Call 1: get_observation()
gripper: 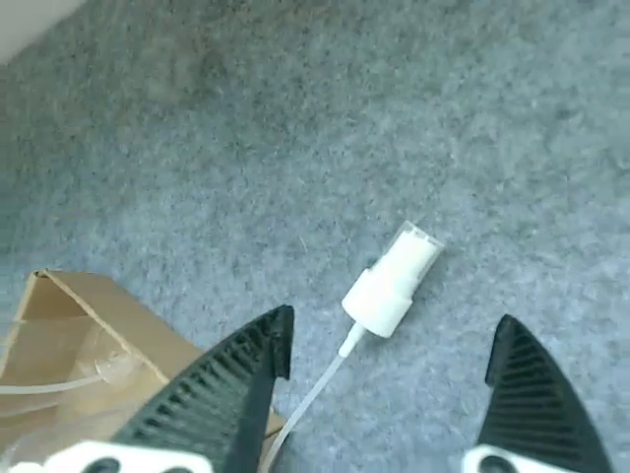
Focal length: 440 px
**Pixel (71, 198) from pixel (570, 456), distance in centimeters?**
30.1 centimetres

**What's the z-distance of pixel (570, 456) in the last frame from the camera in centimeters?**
Around 8.4 centimetres.

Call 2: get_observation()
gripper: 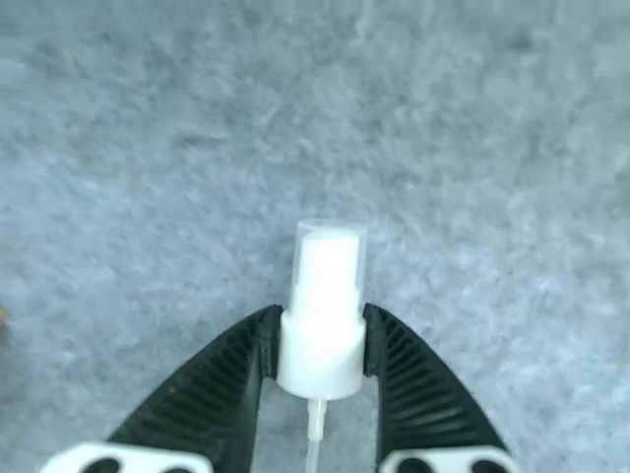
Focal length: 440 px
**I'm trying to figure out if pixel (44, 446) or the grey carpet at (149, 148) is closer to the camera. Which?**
Should be the grey carpet at (149, 148).

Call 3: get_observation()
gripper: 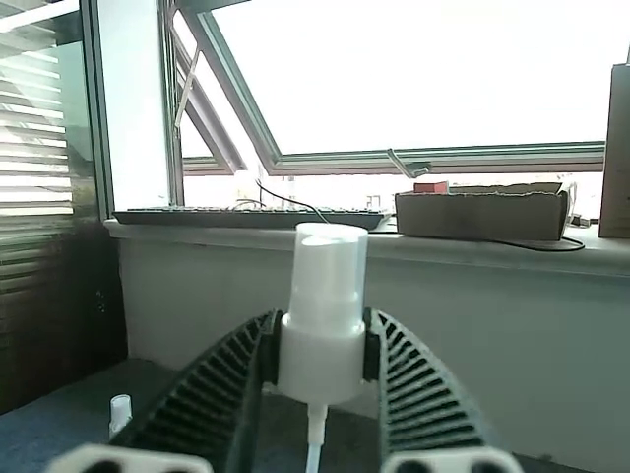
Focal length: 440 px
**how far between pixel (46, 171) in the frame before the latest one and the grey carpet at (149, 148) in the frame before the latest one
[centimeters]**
Best guess: 3.1 centimetres.

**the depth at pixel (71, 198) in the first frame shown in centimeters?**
It's 28.8 centimetres away.

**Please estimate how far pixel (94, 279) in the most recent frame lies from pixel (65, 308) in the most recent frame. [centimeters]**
Approximately 6.7 centimetres.

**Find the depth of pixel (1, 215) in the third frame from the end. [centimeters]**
Estimated at 32.9 centimetres.

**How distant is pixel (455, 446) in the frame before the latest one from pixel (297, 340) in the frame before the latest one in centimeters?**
About 4.6 centimetres, straight-line.

